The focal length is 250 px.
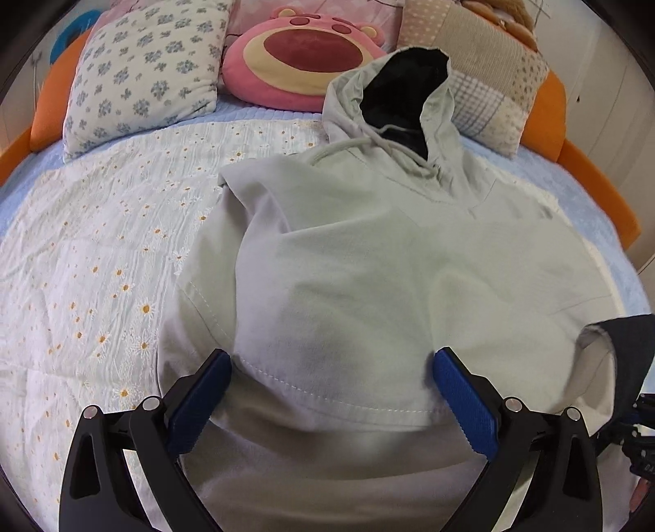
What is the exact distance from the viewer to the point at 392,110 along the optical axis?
1.060 ft

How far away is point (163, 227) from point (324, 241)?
14.8cm

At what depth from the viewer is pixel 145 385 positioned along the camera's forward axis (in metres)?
0.10

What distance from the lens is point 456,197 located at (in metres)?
0.23

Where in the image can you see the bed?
(82, 254)

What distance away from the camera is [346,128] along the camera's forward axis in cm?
23.8

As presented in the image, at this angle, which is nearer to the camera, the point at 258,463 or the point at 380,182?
the point at 258,463

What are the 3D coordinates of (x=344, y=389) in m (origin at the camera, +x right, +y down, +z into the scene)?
(0.005, 0.039, 0.086)

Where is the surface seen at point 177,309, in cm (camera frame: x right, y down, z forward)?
(-7.4, 1.3, 10.6)

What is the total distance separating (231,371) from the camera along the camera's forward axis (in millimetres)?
99

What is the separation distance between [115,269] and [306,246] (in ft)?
0.52

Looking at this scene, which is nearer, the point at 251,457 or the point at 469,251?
the point at 251,457

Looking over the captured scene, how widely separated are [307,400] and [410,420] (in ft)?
0.14

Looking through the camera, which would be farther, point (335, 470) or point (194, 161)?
point (194, 161)

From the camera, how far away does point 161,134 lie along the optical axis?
268 mm

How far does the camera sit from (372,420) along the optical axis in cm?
8.5

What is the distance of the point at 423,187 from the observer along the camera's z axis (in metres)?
0.21

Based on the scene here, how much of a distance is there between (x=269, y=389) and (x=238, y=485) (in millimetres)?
52
